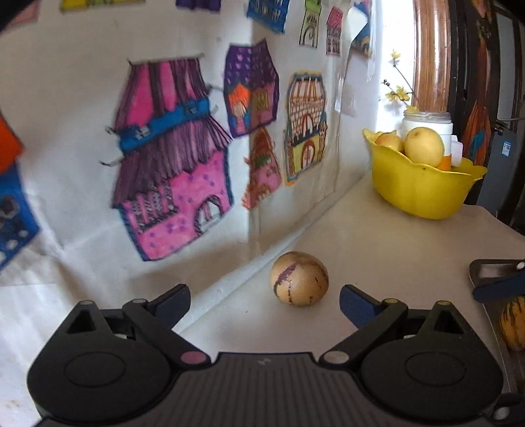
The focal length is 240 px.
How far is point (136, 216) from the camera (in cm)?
11.5
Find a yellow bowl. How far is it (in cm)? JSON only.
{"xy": [422, 190], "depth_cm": 28.0}
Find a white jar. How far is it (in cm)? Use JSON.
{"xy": [440, 122], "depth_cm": 25.1}
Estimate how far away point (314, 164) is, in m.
0.249
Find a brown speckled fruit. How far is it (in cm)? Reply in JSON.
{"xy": [299, 278], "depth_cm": 18.8}
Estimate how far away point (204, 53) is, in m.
0.104
